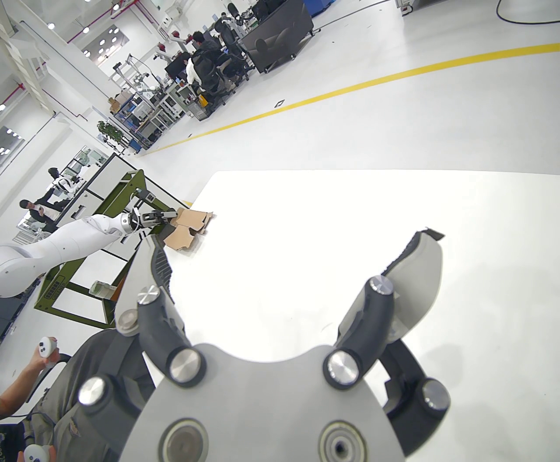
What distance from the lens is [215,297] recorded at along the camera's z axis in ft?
1.543

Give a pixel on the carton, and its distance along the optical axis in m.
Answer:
(187,228), 0.679 m

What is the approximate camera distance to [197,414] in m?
0.047

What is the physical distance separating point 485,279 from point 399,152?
1.156m

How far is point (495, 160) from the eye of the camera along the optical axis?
839 mm

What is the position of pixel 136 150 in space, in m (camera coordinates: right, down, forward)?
(-3.061, -1.460, 4.445)

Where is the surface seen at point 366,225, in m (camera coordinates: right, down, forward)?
(0.157, 0.013, 0.358)

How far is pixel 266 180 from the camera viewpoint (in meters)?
0.611

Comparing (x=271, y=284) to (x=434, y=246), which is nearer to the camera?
(x=434, y=246)

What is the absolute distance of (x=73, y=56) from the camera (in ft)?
11.059

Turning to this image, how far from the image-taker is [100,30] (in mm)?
4554

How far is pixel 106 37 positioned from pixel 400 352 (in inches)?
303.73

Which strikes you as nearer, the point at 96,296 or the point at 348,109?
the point at 96,296

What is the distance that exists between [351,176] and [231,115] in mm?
3075

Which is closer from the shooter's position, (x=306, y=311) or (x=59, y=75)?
(x=306, y=311)

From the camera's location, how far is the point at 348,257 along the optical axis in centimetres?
34.5

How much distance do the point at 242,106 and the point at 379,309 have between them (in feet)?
11.446

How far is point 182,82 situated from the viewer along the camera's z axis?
3032 millimetres
